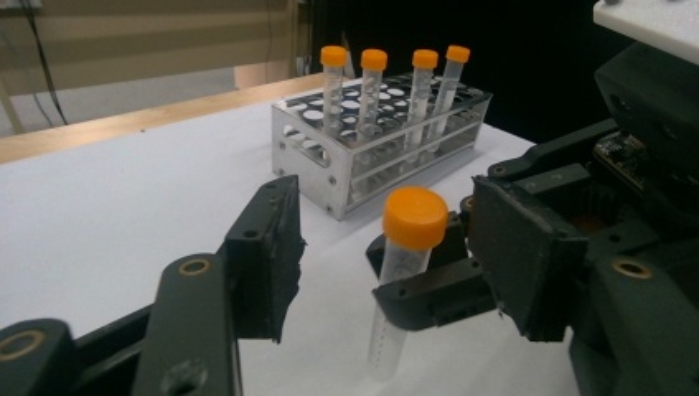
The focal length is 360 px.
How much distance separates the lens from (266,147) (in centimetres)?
40.7

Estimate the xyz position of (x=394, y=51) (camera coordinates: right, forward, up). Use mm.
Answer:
(173, 1345, 548)

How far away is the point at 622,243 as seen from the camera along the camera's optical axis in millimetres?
114

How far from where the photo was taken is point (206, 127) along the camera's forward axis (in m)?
0.429

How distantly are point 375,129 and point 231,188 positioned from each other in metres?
0.146

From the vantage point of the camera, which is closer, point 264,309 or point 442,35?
point 264,309

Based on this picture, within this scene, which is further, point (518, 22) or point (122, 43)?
point (122, 43)

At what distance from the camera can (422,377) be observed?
21.2cm

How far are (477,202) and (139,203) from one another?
301 millimetres

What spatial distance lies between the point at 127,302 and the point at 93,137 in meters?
0.283

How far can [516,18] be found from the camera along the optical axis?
0.949 meters

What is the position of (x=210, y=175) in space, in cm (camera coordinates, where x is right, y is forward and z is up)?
(-13.7, 35.3, 2.2)

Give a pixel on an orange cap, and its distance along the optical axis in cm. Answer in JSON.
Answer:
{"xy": [414, 218], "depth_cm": 11.5}

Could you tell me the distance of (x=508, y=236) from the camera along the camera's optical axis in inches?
3.30

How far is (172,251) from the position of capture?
26.9 centimetres

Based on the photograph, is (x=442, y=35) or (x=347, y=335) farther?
(x=442, y=35)

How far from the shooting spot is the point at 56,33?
1.185 metres

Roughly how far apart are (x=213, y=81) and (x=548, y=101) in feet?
6.692
